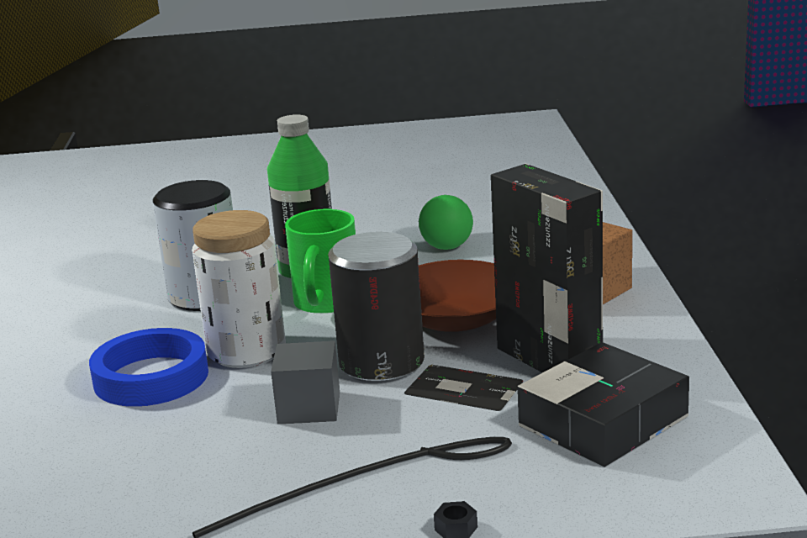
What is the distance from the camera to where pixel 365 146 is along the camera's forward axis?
1652mm

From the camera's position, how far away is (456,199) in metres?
1.297

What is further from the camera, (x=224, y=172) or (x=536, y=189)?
(x=224, y=172)

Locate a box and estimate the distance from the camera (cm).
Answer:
[546,266], 101.1 cm

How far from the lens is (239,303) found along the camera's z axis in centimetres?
107.1

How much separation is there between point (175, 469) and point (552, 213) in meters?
0.350

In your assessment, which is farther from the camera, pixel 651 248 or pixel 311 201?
pixel 651 248

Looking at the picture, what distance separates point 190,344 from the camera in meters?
1.100

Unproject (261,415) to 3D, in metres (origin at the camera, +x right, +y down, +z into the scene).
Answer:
(-0.115, 0.119, 1.024)

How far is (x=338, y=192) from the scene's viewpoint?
4.910 ft

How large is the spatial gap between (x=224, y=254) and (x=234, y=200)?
0.446 m

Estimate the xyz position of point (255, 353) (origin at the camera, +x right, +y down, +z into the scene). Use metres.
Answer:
(-0.127, 0.073, 1.092)

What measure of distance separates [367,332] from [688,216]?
225.7 centimetres

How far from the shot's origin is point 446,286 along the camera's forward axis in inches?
47.40

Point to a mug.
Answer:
[314, 255]

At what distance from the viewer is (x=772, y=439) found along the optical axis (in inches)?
86.43

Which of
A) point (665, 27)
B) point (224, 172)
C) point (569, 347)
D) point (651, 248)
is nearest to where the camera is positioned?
point (569, 347)

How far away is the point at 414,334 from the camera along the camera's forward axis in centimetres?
105.6

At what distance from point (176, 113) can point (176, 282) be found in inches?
126.24
